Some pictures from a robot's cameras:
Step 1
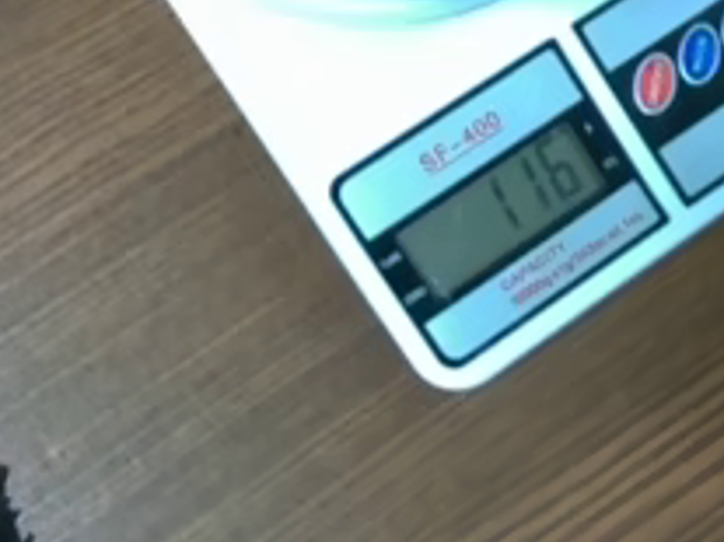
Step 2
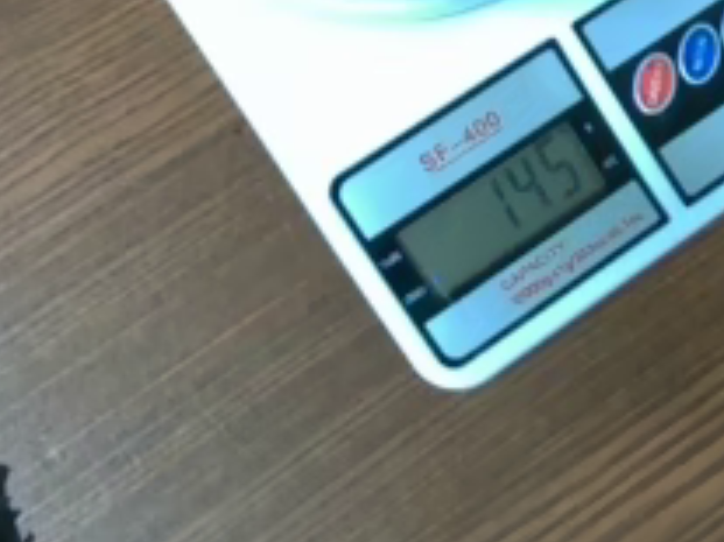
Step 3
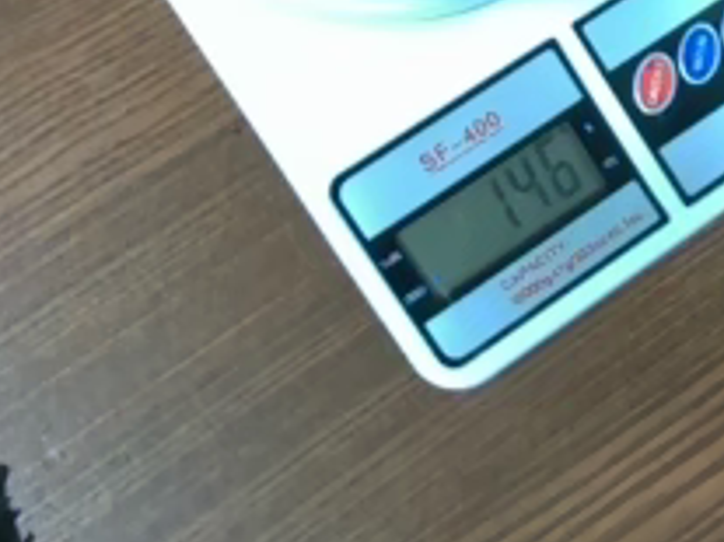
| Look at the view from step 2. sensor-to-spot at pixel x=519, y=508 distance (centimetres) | 29.7 |
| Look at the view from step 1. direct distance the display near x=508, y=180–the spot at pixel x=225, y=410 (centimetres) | 9.2 |
